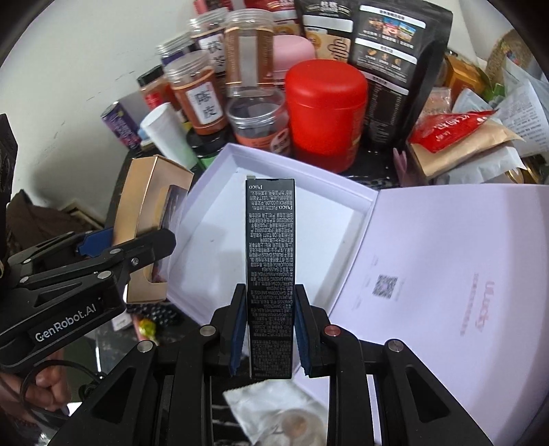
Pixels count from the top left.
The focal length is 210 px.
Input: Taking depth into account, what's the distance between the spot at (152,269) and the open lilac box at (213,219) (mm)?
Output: 185 mm
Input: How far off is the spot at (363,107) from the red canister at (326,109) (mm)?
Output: 48 mm
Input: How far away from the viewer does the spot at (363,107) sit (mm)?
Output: 195 mm
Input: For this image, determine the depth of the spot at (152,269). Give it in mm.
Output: 131 mm
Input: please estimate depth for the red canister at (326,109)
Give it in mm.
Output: 195 mm
